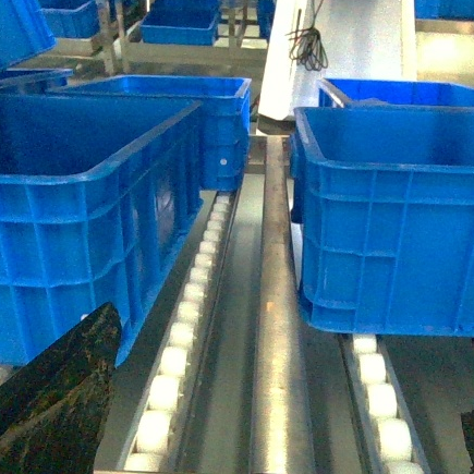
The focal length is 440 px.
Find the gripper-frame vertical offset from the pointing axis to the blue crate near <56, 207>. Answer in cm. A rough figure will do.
down: 6 cm
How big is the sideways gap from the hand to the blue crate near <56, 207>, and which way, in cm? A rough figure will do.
left: 15 cm
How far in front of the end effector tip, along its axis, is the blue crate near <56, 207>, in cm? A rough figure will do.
17 cm
